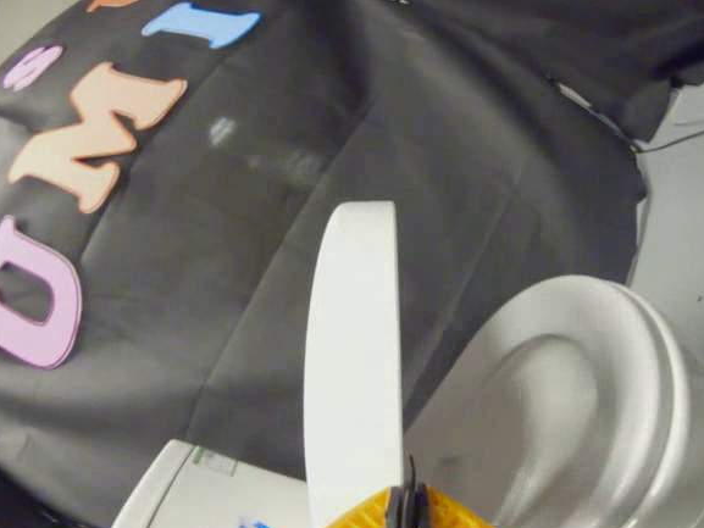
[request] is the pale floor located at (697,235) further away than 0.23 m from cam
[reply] Yes.
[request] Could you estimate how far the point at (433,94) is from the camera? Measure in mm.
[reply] Approximately 783 mm.
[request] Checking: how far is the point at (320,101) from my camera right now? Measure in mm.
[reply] Approximately 750 mm.
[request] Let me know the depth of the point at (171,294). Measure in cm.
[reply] Close to 67.3 cm.
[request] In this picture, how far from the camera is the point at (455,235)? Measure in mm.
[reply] The camera is 721 mm from the point at (455,235).
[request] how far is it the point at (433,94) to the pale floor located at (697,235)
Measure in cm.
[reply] Just about 62.7 cm.
